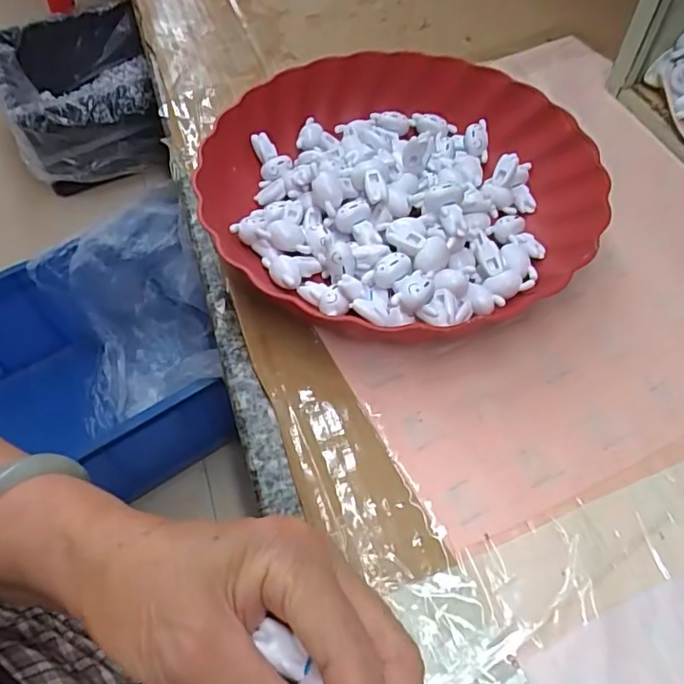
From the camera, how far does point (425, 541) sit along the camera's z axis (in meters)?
0.262

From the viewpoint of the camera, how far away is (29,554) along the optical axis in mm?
207

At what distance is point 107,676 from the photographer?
0.293 m

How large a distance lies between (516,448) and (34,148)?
1485mm

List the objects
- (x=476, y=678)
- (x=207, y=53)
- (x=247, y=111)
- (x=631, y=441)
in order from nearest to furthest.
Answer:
(x=476, y=678)
(x=631, y=441)
(x=247, y=111)
(x=207, y=53)

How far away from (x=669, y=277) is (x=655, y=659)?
233 millimetres

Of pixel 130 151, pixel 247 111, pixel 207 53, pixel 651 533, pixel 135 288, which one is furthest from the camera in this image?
pixel 130 151

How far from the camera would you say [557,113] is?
1.243 feet

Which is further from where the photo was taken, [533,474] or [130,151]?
[130,151]

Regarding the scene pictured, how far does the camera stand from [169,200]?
1.052m

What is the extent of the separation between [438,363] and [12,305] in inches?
39.34

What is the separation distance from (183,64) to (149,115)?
3.432ft

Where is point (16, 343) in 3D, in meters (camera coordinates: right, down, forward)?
(-0.640, 0.003, 1.089)

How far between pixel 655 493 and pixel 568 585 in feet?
0.226

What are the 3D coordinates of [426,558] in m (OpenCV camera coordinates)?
(0.039, 0.101, 0.257)

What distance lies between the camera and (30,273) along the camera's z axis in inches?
40.35

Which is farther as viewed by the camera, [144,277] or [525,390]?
[144,277]

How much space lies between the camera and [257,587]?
0.175 m

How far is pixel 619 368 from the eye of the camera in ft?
1.049

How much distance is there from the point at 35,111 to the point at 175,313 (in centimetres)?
60.4

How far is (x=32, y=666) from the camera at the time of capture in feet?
0.939

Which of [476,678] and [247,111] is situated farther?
[247,111]

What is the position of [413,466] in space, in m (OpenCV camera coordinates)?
(0.036, 0.064, 0.283)
